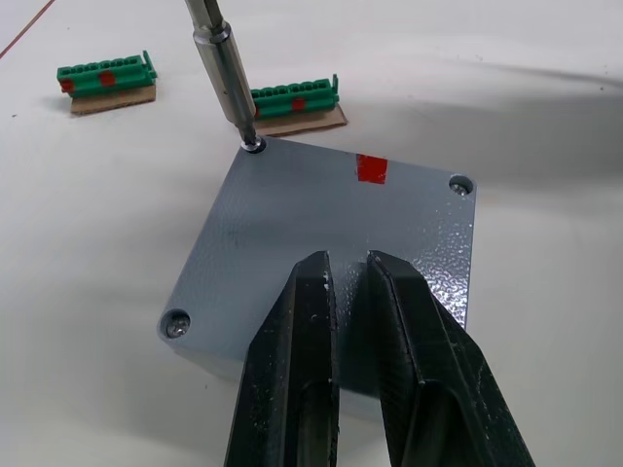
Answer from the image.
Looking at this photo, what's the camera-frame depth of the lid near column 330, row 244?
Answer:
About 4.2in from the camera.
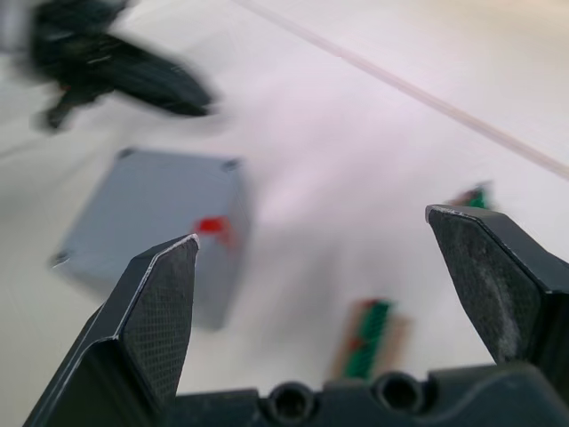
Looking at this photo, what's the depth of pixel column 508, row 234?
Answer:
About 2.8in from the camera.
